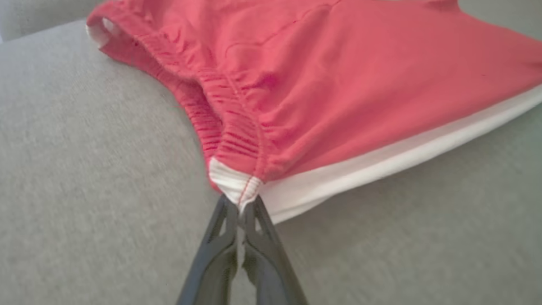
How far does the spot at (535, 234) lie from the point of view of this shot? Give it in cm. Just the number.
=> 16.6
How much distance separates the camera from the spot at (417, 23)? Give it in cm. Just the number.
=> 26.7
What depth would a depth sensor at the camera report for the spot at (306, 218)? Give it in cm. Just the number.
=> 14.3
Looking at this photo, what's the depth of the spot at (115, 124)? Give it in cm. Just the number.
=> 16.1
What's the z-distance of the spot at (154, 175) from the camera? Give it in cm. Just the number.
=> 14.3
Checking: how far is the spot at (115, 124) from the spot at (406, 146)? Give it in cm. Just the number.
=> 17.6
